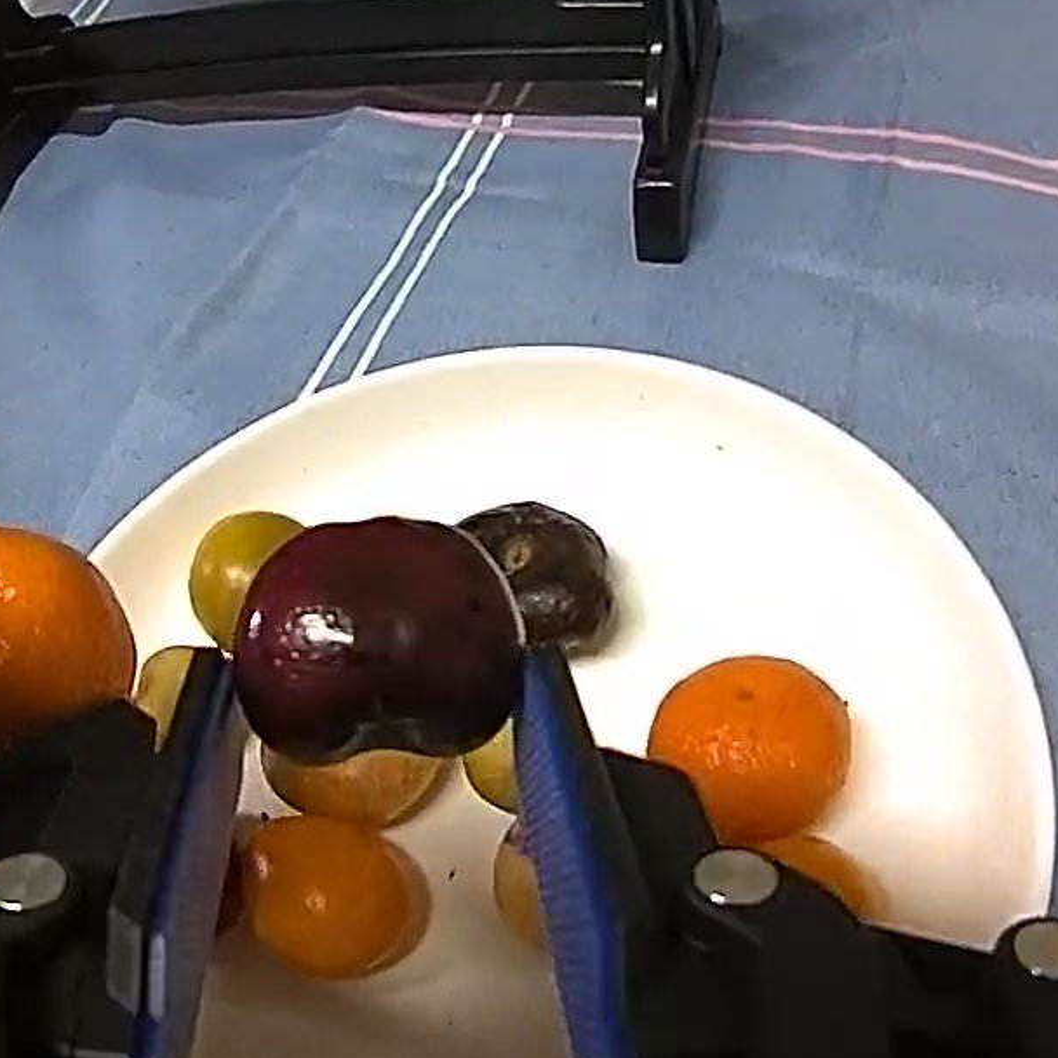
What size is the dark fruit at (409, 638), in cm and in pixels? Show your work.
Real size ≈ 3.2 cm
Endpoints: (238, 646), (521, 633)
Size in pixels = √((521 - 238)² + (646 - 633)²) = 283 px
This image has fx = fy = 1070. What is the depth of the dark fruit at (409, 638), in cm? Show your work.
Depth = focal length · real size / size in pixels = 1070 · 3.2 / 283 = 12.1 cm
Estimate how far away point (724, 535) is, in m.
0.264
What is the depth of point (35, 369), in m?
0.405
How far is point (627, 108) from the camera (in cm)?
42.0
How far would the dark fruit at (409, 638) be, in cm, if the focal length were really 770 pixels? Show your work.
Depth = focal length · real size / size in pixels = 770 · 3.2 / 283 = 8.7 cm
